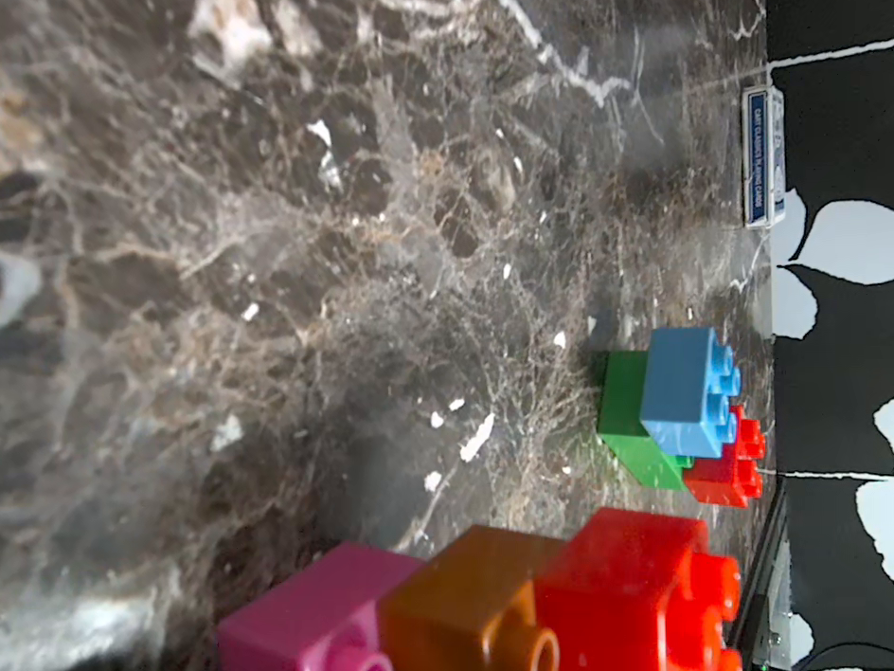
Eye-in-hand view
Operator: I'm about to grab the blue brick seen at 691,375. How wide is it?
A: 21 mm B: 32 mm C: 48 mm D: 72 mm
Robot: B: 32 mm
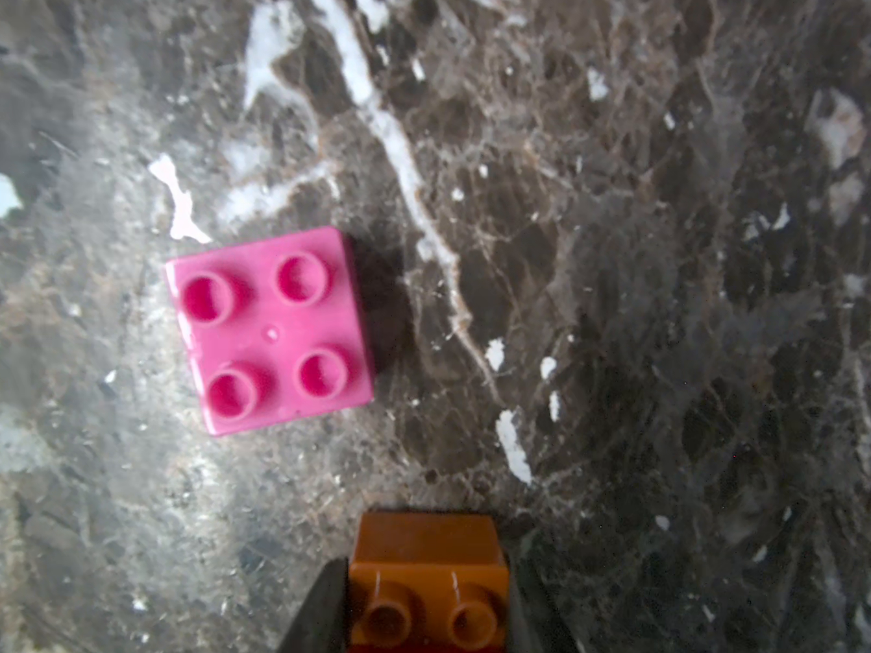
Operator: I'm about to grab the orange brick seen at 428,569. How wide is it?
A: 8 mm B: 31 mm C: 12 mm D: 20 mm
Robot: B: 31 mm
